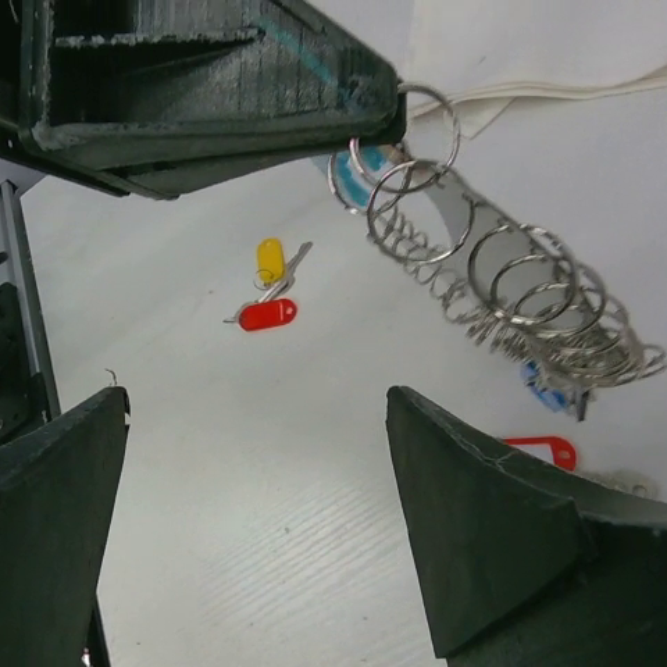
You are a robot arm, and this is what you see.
(1) Starting at the red-tagged key @ (271,313) in the picture, which direction, right or left, leads horizontally to the red tag @ (556,450)?
Solution: Right
(2) Which way would a fan aimed from the yellow-tagged key @ (271,263) at the red tag @ (556,450) push the air, left or right as seen by the camera?
Solution: Right
(3) If the white cloth @ (491,52) were dragged vertically to the bottom of the photo, would the bottom-right quarter contain it?
Solution: Yes
(4) If a cord tied at the lens exactly reached the yellow-tagged key @ (271,263), would it be too short for the red tag @ (556,450)?
Solution: No
